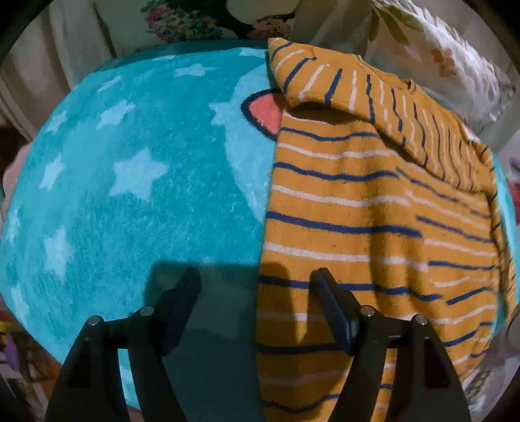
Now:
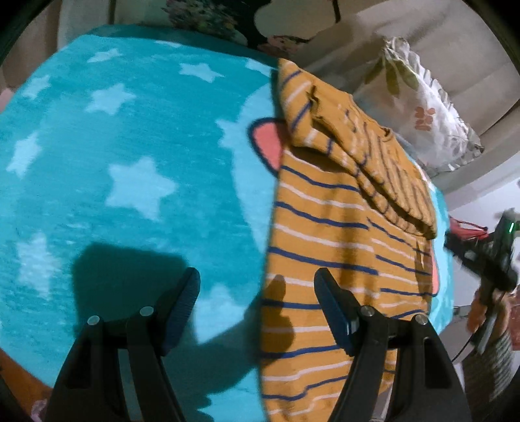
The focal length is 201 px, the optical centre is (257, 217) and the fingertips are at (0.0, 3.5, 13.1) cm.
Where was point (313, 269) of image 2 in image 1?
[328, 236]
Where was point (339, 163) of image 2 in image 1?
[346, 110]
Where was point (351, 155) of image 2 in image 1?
[358, 101]
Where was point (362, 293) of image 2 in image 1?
[400, 264]
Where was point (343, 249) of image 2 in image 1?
[368, 208]
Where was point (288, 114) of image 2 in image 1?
[279, 78]
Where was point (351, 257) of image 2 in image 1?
[380, 216]
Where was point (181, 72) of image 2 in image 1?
[175, 75]
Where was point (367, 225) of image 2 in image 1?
[396, 173]
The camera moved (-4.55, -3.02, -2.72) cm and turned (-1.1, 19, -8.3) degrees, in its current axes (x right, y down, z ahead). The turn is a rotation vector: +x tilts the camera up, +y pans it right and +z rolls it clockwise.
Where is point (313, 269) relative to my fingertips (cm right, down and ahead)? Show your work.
Same point in image 1: (328, 236)
Lens distortion: small
Without the rotation = (328, 236) rotated by (1.1, -19, 8.3) degrees = (256, 236)
Disparity in x = 256 − 313 = -57 px
Pixels from centre = 256 − 257 = -1 px
Depth = (focal length × move right − pixels from centre × move ahead) / disparity = (201 × (-4.55) − (-1) × (-2.72)) / (-57) = (-914.55 − 2.72) / (-57) = -917.27 / (-57) = 16.1 cm
Right of the camera ≈ 4.7 cm
Down from the camera ≈ 4.3 cm
Offset = (right, down, depth) − fingertips = (4.7, 4.3, 16.1) − (0.0, 3.5, 13.1) = (4.7, 0.8, 3.0) cm
Would closing now pinch that exact spot? no
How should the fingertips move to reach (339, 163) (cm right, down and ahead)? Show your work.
Same point in image 1: (346, 110)
Lens distortion: too large to triangulate
Depth ≈ 18.8 cm
Right of the camera ≈ 8.4 cm
Down from the camera ≈ -5.5 cm
Offset = (right, down, depth) − fingertips = (8.4, -5.5, 18.8) − (0.0, 3.5, 13.1) = (8.4, -9.0, 5.7) cm
Would closing now pinch that exact spot? no
